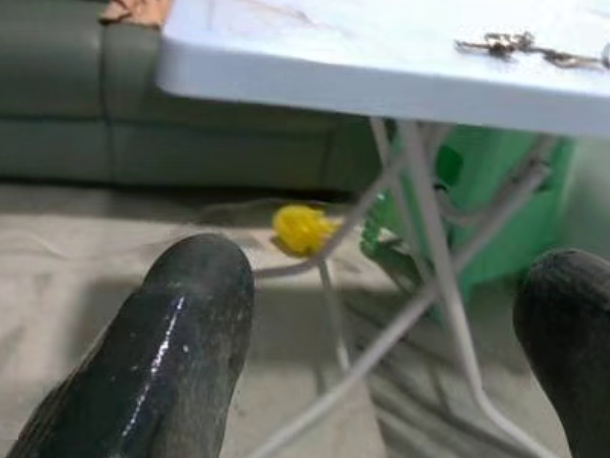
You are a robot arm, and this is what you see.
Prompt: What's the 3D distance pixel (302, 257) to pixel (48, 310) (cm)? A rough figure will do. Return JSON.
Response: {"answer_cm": 54}

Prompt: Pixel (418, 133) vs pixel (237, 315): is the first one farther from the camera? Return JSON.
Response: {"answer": true}

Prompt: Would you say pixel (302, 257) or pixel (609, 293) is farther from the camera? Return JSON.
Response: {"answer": "pixel (302, 257)"}

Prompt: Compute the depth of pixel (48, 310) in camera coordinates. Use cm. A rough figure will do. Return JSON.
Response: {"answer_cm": 120}

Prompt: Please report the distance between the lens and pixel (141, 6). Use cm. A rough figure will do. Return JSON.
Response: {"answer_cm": 144}

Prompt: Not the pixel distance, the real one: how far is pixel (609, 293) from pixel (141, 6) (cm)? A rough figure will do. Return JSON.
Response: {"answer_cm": 151}

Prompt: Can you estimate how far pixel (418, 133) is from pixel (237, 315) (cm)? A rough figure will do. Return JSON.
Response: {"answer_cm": 67}

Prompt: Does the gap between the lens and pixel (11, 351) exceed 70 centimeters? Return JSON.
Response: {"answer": true}

